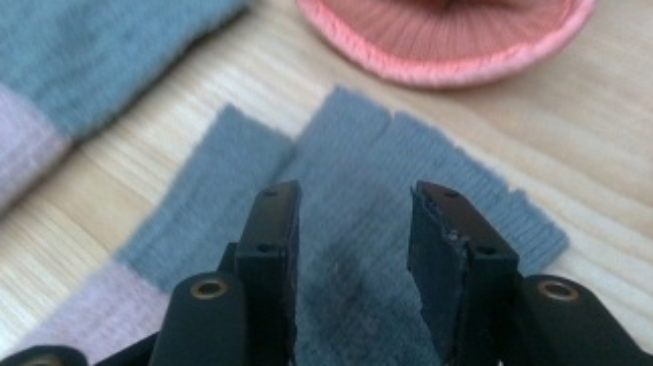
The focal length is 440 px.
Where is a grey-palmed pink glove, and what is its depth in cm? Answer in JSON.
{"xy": [451, 7], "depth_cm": 15.5}
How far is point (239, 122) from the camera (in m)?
0.164
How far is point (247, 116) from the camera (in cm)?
16.6
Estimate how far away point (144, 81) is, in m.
0.166
